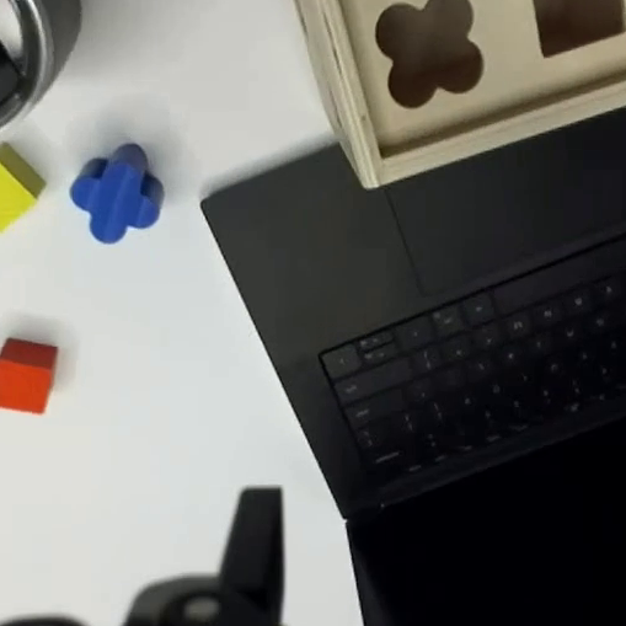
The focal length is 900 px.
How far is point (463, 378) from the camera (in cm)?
55.2
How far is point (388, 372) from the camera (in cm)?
54.4
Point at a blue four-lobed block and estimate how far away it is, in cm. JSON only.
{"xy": [117, 194], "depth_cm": 43.3}
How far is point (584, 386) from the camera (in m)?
0.57
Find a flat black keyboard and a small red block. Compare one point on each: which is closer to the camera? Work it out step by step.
Flat black keyboard: pixel (562, 335), depth ≈ 54.7 cm
Small red block: pixel (23, 375), depth ≈ 49.6 cm
Compare the depths: 49.6 < 54.7
Closer: small red block
